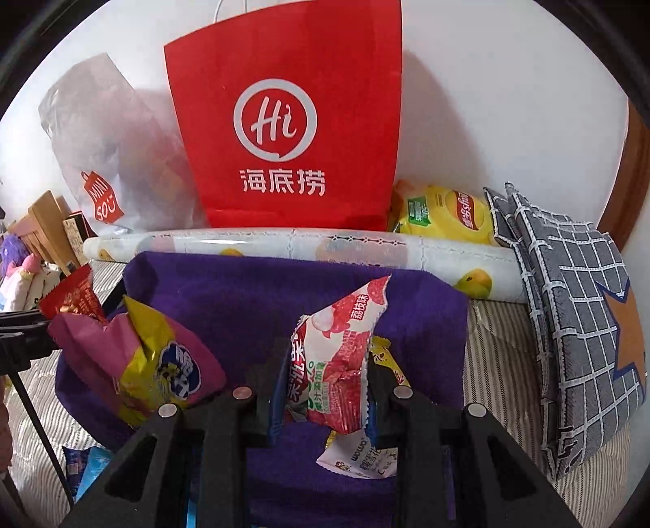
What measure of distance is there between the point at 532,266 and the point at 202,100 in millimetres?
368

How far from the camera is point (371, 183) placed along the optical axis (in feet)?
0.709

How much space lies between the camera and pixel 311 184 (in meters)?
0.231

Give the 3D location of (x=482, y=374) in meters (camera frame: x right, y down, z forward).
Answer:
(0.142, 0.081, 0.175)

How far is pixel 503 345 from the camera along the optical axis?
191 mm

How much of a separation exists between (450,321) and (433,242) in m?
0.079

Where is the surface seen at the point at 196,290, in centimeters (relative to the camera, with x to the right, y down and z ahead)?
(-13.4, 0.9, 24.6)

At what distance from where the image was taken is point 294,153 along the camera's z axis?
0.690 feet

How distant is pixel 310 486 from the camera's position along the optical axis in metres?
0.122

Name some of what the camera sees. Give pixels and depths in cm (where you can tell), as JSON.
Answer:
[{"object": "white packet", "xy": [358, 459], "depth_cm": 11.3}, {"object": "red paper bag", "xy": [284, 122], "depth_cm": 18.9}, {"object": "grey checked pillow", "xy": [577, 305]}, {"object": "yellow chips bag", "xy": [443, 215], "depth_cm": 26.4}, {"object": "cloth", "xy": [244, 293], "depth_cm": 24.1}]

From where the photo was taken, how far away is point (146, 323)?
116 mm

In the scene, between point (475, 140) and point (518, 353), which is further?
point (475, 140)

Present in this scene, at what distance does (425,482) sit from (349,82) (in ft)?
0.759

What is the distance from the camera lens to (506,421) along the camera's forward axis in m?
0.139

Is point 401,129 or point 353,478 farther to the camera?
point 401,129

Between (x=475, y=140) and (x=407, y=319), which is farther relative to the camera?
(x=475, y=140)

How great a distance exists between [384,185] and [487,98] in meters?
0.210

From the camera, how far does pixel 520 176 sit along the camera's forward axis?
256mm
